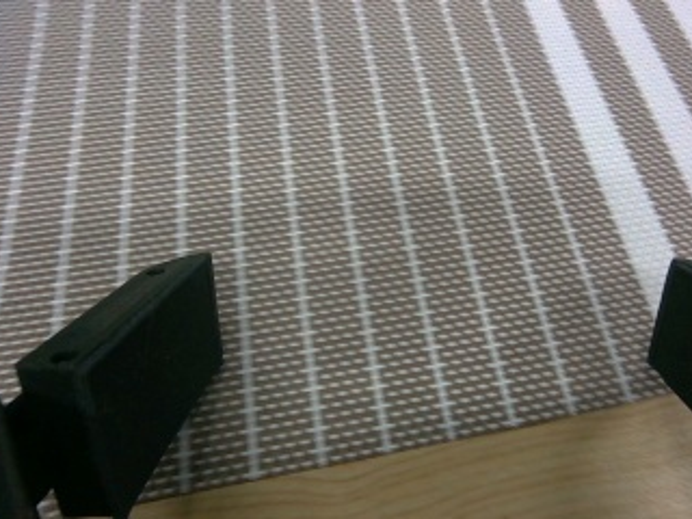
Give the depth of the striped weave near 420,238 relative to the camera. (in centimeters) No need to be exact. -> 11
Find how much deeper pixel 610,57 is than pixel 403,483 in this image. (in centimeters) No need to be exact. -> 4
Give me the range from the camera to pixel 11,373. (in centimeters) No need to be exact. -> 10
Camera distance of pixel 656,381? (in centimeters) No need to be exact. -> 9
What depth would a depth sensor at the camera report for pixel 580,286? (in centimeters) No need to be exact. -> 10
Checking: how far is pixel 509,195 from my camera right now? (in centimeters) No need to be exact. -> 11
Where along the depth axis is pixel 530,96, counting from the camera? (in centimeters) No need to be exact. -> 12
